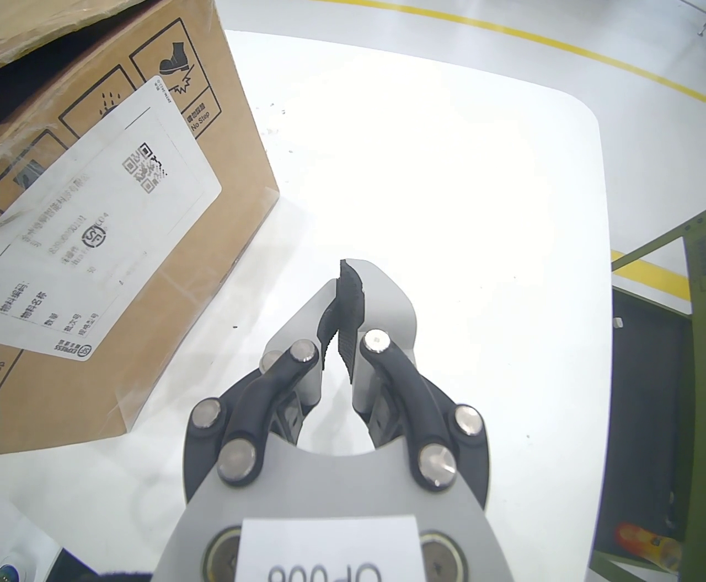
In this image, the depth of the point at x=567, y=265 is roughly 8.8 inches.
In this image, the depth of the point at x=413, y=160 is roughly 10.7 inches.
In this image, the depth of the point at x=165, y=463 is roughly 7.1 inches.
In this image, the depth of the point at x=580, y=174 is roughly 10.2 inches.
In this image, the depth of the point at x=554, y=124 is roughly 11.2 inches.
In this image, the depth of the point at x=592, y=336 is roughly 7.8 inches.
